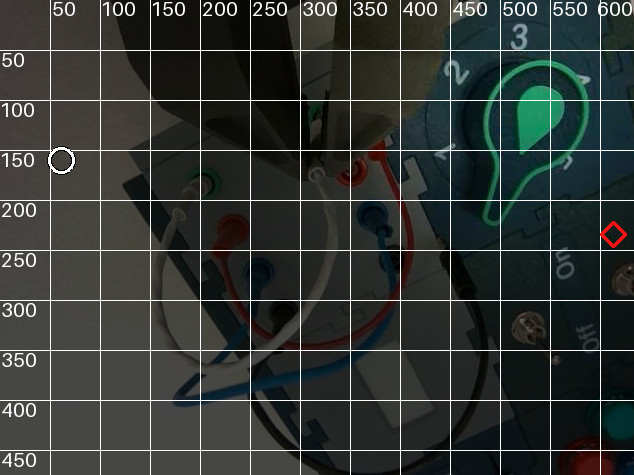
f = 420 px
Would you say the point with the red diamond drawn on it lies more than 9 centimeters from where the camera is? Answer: yes
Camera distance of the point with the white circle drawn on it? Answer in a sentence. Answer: The camera sees the point with the white circle drawn on it at a depth of 26.2 centimeters.
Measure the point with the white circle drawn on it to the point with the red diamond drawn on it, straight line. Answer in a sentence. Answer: In the real scene, the point with the white circle drawn on it and the point with the red diamond drawn on it are separated by 30.6 centimeters, point to point.
